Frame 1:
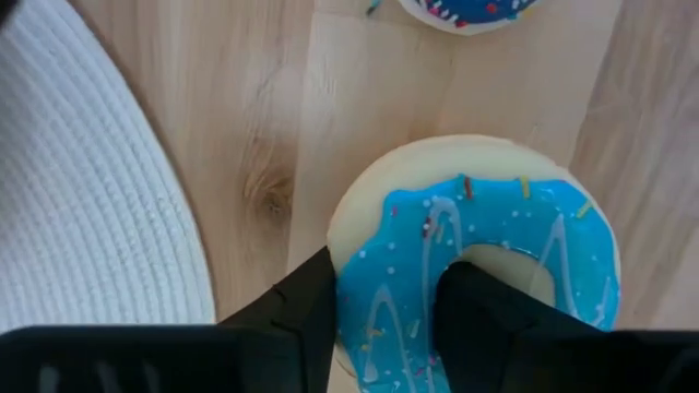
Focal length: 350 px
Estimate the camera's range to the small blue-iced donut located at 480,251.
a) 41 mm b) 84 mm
b
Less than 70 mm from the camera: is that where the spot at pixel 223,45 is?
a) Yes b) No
b
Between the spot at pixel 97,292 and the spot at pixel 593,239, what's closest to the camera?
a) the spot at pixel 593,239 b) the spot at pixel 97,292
a
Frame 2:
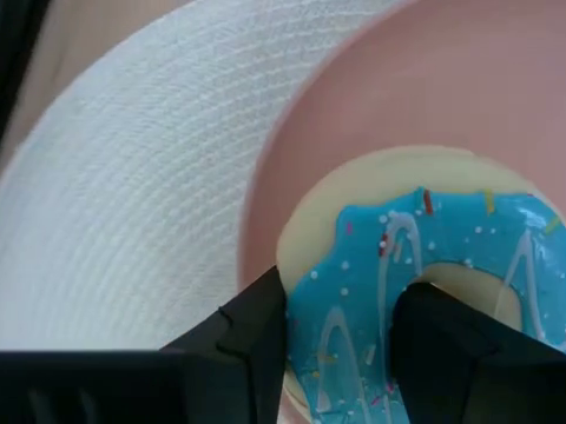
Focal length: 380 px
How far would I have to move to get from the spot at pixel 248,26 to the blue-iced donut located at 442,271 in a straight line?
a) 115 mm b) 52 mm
a
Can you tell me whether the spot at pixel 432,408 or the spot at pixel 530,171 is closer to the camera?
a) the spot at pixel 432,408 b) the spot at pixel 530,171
a
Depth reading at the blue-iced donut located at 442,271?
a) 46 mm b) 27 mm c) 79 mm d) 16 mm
c
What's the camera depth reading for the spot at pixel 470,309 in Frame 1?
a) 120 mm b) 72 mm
b
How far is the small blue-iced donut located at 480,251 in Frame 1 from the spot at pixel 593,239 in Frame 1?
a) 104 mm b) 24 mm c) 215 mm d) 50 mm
b
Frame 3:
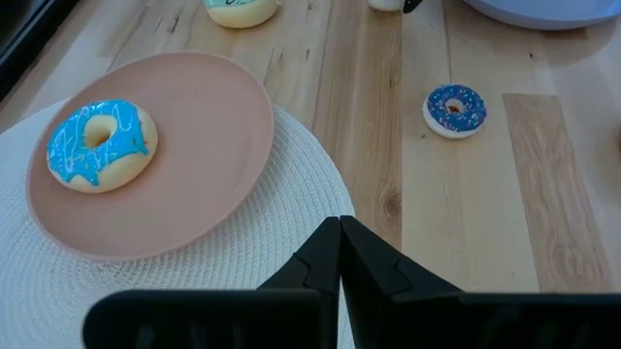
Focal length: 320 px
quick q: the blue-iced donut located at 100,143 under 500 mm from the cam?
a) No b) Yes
b
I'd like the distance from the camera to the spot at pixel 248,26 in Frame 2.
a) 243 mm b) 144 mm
b
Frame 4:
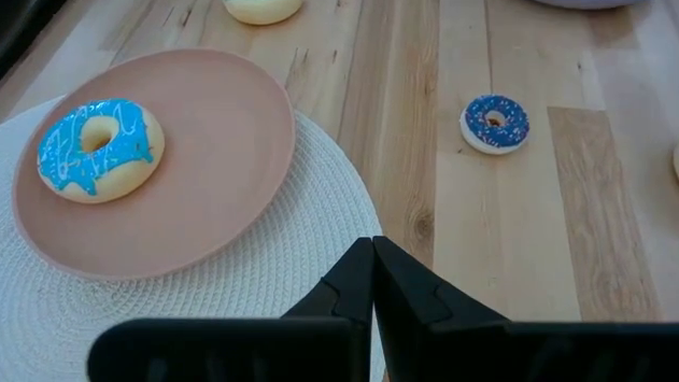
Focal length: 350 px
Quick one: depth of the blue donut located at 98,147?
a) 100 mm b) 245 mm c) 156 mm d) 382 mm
b
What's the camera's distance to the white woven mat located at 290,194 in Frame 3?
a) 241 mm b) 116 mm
a
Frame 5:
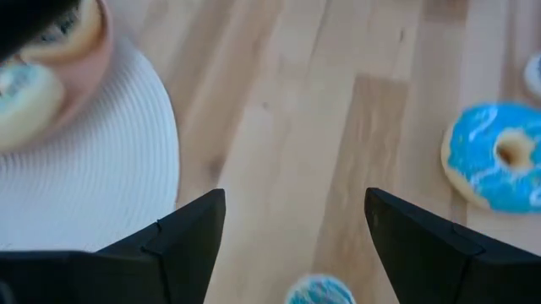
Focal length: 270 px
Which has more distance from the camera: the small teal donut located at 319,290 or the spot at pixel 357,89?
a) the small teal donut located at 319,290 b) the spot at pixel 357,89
b
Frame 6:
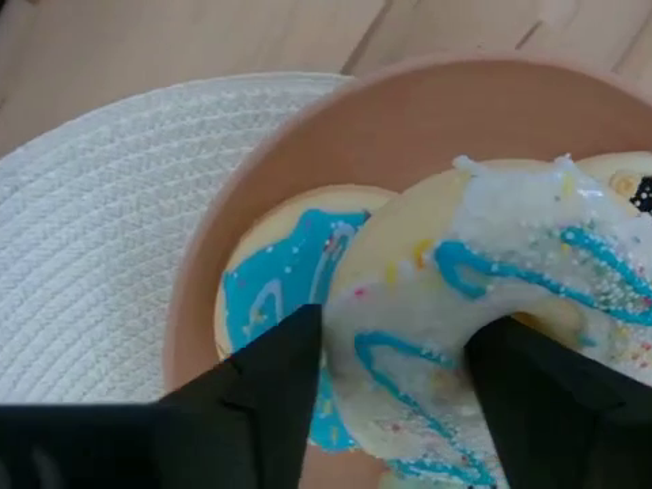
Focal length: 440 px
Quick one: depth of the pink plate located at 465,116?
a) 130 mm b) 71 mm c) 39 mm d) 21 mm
a
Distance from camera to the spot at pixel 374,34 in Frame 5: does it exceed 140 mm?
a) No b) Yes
b
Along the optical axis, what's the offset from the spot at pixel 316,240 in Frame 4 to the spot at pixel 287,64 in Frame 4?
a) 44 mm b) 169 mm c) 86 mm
c
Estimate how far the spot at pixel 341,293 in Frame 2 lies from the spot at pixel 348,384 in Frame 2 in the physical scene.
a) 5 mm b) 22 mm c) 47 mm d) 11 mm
b
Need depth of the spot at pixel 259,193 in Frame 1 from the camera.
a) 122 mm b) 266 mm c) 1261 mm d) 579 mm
a
